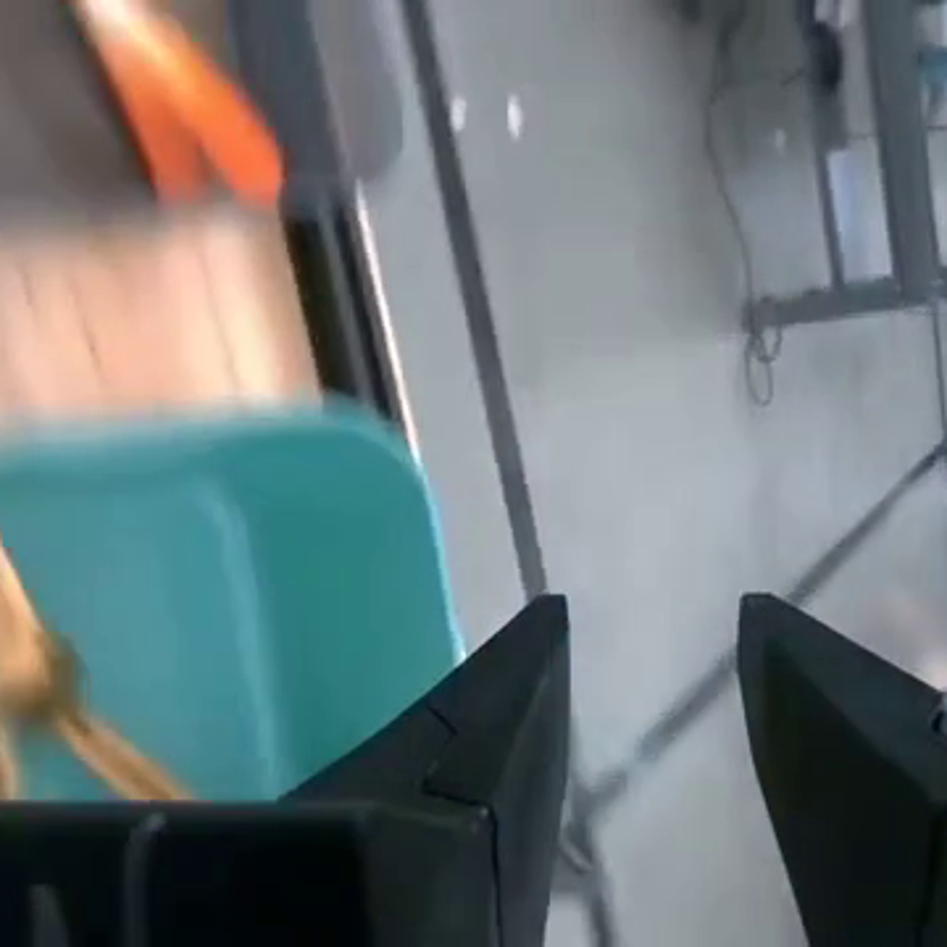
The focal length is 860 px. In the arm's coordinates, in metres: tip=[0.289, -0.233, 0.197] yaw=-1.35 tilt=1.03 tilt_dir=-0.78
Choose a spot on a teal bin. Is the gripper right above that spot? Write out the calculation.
Teal bin: pixel (201, 606)
Going straight down, the gripper lands at: (23, 598)
Gap right in the picture ~ 0.056 m
Gap up in the picture ~ -0.003 m
Picture right, in the arm's axes = (cos(yaw), sin(yaw)) = (cos(-1.35), sin(-1.35)) = (0.219, -0.976)
Picture up, in the arm's axes = (-sin(yaw), cos(yaw)) = (0.976, 0.219)
Move = gap right * picture right + gap up * picture up = 0.056 * (0.219, -0.976) + (-0.003) * (0.976, 0.219) = (0.009, -0.055) m
Target = tip + move = (0.289, -0.233) + (0.009, -0.055) = (0.298, -0.288) m
Length of the move = sqrt(0.009**2 + (-0.055)**2) = 0.056 m
Lined up (within 0.02 m)? 0.056 >= 0.02, so no
